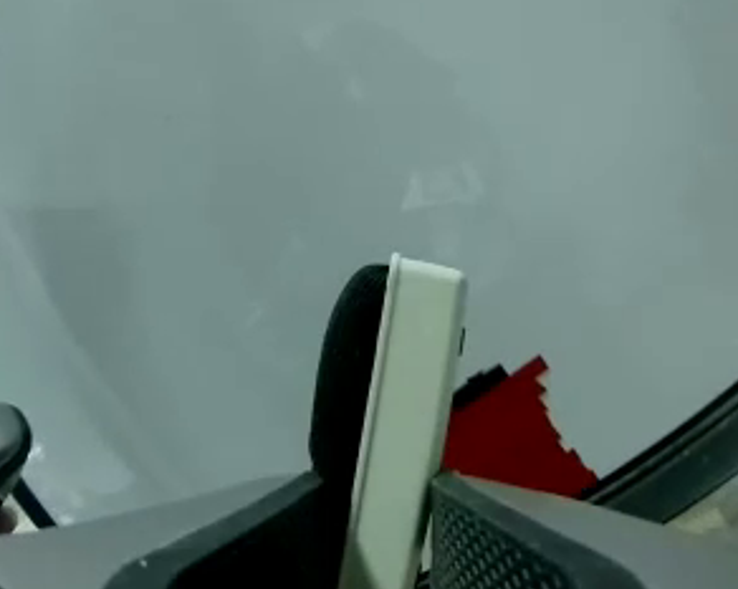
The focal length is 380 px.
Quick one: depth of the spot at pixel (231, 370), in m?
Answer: 0.230
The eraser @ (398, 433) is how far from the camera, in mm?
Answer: 101
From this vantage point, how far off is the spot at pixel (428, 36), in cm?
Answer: 16.5
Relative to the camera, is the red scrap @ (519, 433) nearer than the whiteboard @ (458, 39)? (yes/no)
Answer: No.
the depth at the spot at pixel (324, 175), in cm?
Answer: 19.2
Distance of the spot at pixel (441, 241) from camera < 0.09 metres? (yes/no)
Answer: No.
